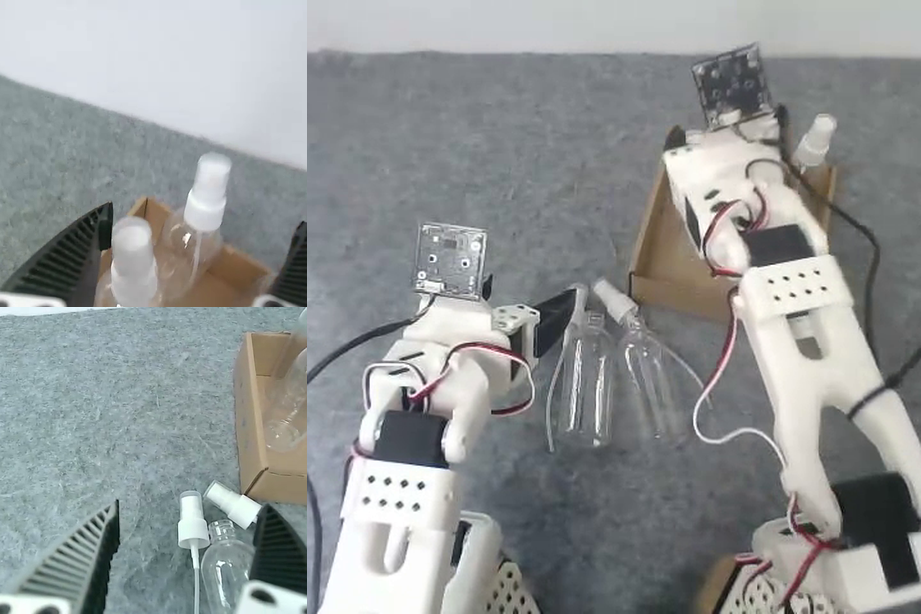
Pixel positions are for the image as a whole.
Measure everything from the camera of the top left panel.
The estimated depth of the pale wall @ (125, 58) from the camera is 34.8 centimetres.
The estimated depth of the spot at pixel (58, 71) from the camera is 38.8 centimetres.
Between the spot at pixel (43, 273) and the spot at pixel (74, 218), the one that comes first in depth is the spot at pixel (43, 273).
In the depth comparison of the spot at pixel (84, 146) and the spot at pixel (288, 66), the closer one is the spot at pixel (288, 66).
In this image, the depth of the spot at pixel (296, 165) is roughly 39.0 centimetres.
